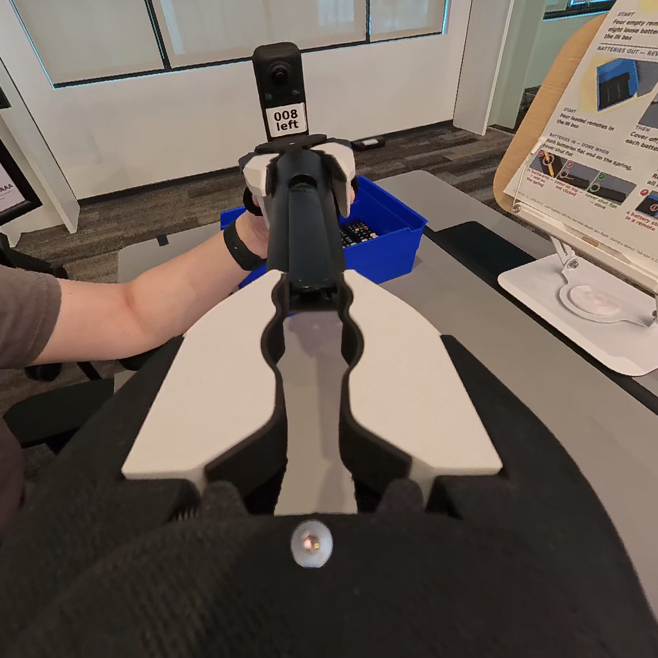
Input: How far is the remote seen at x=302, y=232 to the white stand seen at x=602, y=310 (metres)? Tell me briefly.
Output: Best guess: 0.531 metres.
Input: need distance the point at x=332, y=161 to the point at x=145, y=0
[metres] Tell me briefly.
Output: Estimated: 2.789 metres.
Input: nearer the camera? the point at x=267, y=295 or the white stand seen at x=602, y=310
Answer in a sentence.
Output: The point at x=267, y=295 is nearer.
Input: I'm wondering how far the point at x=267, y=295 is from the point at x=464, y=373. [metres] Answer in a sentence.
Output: My estimate is 0.060 metres.
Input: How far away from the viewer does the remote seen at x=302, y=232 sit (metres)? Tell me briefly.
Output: Around 0.173 metres.
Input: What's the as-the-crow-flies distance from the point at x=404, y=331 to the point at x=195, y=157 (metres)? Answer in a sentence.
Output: It's about 3.020 metres.
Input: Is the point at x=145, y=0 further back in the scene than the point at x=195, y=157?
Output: No
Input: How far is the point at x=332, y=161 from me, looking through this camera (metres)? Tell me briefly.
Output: Roughly 0.264 metres.
